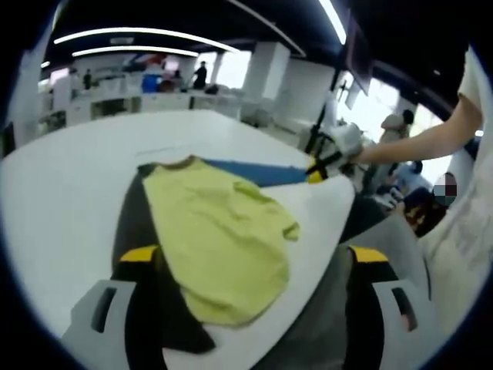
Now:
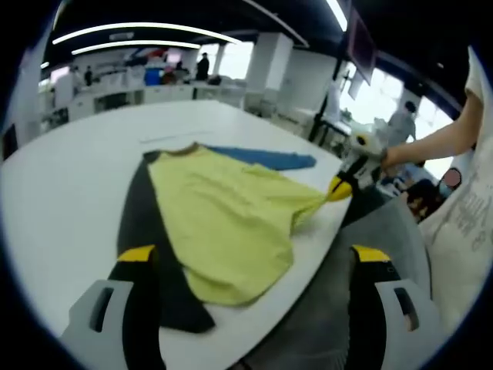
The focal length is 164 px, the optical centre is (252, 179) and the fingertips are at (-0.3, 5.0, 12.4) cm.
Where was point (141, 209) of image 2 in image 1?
[136, 225]
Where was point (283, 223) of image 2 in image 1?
[279, 240]
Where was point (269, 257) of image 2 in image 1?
[267, 276]
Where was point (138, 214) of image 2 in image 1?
[133, 231]
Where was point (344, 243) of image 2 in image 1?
[343, 257]
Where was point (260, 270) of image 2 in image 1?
[258, 289]
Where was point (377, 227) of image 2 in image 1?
[377, 241]
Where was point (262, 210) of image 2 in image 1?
[257, 228]
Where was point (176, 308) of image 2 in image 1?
[175, 328]
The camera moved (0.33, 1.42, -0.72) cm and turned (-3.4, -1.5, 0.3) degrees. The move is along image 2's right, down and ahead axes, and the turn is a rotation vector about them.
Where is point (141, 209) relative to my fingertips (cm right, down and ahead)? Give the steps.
Match in image 1: (136, 225)
Lens distortion: too large to triangulate
Estimated depth ≈ 23.2 cm
Right of the camera ≈ -19.2 cm
Down from the camera ≈ 5.1 cm
From the fingertips = (right, down, depth) - fingertips = (-19.2, 5.1, 23.2) - (-0.3, 5.0, 12.4) = (-18.9, 0.1, 10.8) cm
Between the fingers? no
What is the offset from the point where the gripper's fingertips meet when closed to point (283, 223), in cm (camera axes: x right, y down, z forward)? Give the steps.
Match in image 1: (279, 240)
Lens distortion: small
Corrected for the turn = (279, 240) rotated by (3.4, 1.5, -0.3) degrees = (283, 229)
Disparity in y = 229 - 223 = 6 px, too small to triangulate
Estimated depth ≈ 29.7 cm
Right of the camera ≈ 5.9 cm
Down from the camera ≈ 8.3 cm
From the fingertips = (right, down, depth) - fingertips = (5.9, 8.3, 29.7) - (-0.3, 5.0, 12.4) = (6.2, 3.3, 17.3) cm
Between the fingers? no
